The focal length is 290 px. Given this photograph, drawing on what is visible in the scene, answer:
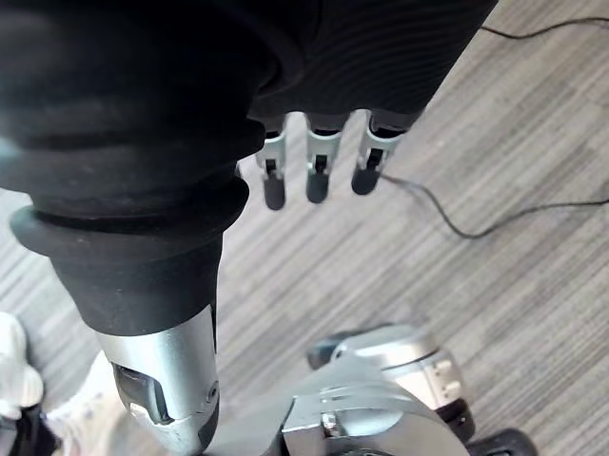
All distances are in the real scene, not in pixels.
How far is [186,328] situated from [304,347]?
0.491 metres

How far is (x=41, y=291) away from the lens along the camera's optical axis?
0.800m

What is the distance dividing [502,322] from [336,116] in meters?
0.482

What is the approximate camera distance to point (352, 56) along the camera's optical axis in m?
0.074

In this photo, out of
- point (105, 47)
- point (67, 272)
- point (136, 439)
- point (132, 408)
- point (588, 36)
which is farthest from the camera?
point (136, 439)

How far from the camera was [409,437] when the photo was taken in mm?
169

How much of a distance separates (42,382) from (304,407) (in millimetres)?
900

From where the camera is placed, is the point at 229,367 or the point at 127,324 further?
the point at 229,367

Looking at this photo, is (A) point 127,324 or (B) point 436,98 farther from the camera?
(B) point 436,98

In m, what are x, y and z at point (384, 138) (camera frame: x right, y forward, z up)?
(0.040, 0.133, 0.047)

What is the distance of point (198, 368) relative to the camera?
79 mm

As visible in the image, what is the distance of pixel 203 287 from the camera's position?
0.237ft

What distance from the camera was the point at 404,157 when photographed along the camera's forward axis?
21.61 inches

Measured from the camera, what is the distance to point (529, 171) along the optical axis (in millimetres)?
475

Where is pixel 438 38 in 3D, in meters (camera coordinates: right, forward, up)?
(0.035, 0.070, 0.050)

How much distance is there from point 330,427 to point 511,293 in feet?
1.377

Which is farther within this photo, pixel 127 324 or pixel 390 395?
pixel 390 395

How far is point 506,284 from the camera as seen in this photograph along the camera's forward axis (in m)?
0.449

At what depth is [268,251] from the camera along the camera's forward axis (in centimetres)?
59.7

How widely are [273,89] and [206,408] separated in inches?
3.94

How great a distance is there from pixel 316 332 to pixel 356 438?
36.4 centimetres

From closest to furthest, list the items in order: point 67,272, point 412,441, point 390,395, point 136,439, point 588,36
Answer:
1. point 67,272
2. point 412,441
3. point 390,395
4. point 588,36
5. point 136,439

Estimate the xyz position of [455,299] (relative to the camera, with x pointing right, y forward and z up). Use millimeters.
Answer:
(257, 466, -101)
